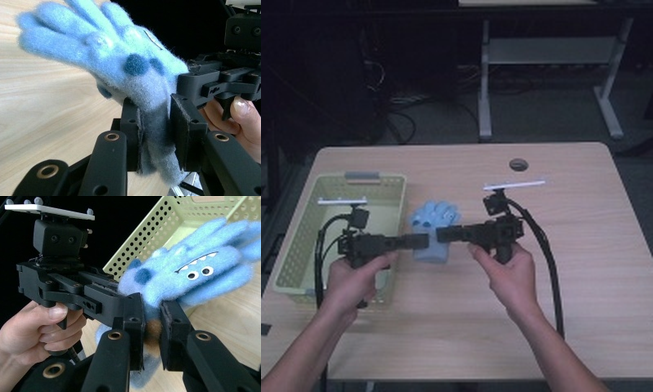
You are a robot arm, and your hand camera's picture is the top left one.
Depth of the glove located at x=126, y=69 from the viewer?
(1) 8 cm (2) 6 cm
(1)
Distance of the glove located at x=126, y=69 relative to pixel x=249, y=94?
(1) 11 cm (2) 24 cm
(1)
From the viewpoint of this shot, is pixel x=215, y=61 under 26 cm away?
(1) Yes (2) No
(1)
